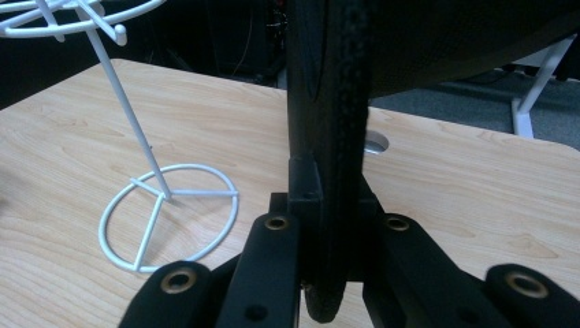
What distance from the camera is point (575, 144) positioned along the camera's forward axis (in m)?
1.312

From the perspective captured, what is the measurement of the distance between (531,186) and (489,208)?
68 mm

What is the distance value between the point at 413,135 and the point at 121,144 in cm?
39.4

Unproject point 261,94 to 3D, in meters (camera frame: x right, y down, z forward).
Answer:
(-0.045, -0.113, 0.489)

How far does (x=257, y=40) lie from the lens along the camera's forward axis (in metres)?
1.630

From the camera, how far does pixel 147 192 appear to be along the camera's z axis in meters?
0.333

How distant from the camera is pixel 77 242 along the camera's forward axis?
0.285m

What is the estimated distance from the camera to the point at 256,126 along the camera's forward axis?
0.423 meters

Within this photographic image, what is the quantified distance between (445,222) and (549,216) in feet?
0.349

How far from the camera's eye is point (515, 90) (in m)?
1.674

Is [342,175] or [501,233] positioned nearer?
[342,175]

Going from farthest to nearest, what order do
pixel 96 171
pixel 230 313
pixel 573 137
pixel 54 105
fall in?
pixel 573 137
pixel 54 105
pixel 96 171
pixel 230 313

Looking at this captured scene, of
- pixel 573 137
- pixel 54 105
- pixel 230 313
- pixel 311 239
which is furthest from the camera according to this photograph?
pixel 573 137

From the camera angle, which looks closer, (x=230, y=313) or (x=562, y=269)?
(x=230, y=313)

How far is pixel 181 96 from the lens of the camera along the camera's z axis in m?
0.490

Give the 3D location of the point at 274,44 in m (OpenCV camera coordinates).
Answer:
(-0.090, -0.709, 1.764)

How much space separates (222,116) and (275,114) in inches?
3.12

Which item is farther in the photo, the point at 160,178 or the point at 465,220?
the point at 465,220

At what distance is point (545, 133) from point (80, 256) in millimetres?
1786

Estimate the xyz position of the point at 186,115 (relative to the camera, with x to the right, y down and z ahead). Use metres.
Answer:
(-0.155, -0.073, 0.448)

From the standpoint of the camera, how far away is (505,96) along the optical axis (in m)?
1.636

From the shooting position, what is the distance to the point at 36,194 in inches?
13.11

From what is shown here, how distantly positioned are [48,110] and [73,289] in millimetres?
351
